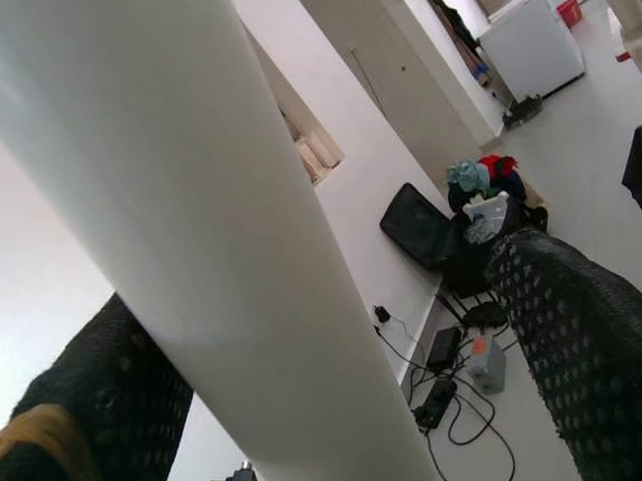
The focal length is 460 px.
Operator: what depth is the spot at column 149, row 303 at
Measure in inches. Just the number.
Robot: 2.6
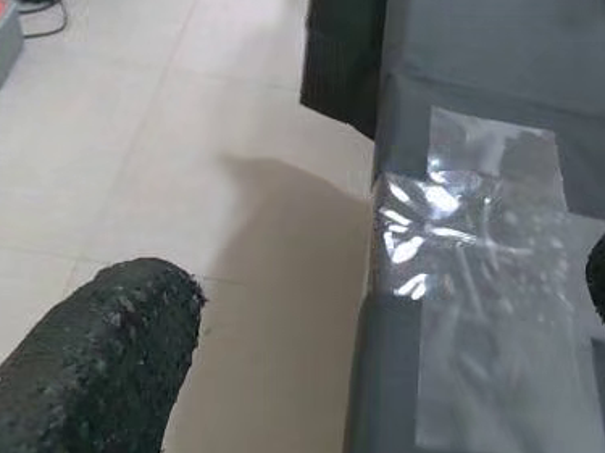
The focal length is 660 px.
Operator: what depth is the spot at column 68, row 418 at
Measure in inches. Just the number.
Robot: 2.6
